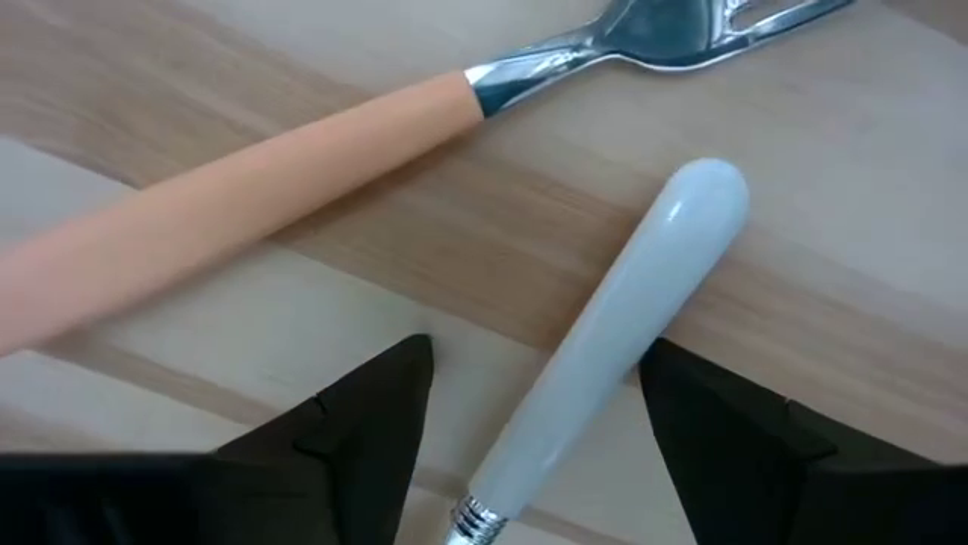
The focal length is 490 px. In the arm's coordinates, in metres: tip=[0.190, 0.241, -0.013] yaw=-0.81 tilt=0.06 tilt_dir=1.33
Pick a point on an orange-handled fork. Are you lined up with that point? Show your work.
Orange-handled fork: pixel (304, 144)
Going straight down, the gripper lands at: (537, 358)
Error right in the image ≈ -0.044 m
Error up in the image ≈ 0.047 m
Image right, in the arm's axes = (cos(yaw), sin(yaw)) = (cos(-0.81), sin(-0.81)) = (0.689, -0.724)
Image up, in the arm's axes = (-sin(yaw), cos(yaw)) = (0.724, 0.689)
Move = error right × image right + error up × image up = -0.044 × (0.689, -0.724) + 0.047 × (0.724, 0.689) = (0.004, 0.064) m
Goal = tip + move = (0.190, 0.241) + (0.004, 0.064) = (0.194, 0.305) m
Length of the move = √(0.004² + 0.064²) = 0.064 m
Lined up (within 0.02 m)? 0.064 ≥ 0.02, so no
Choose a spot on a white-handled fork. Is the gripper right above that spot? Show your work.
White-handled fork: pixel (605, 324)
Going straight down, the gripper lands at: (537, 358)
Error right in the image ≈ 0.012 m
Error up in the image ≈ 0.014 m
Image right, in the arm's axes = (cos(yaw), sin(yaw)) = (cos(-0.81), sin(-0.81)) = (0.689, -0.724)
Image up, in the arm's axes = (-sin(yaw), cos(yaw)) = (0.724, 0.689)
Move = error right × image right + error up × image up = 0.012 × (0.689, -0.724) + 0.014 × (0.724, 0.689) = (0.018, 0.001) m
Goal = tip + move = (0.190, 0.241) + (0.018, 0.001) = (0.208, 0.242) m
Length of the move = √(0.018² + 0.001²) = 0.018 m
Lined up (within 0.02 m)? 0.018 < 0.02, so yes
